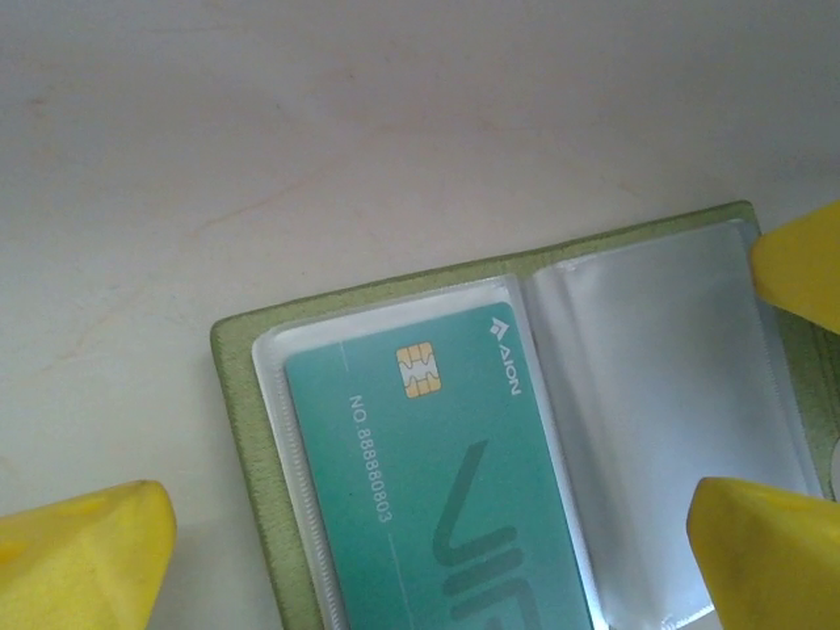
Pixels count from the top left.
The straight-line distance between the gripper tips and the teal credit card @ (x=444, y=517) is 0.02m.
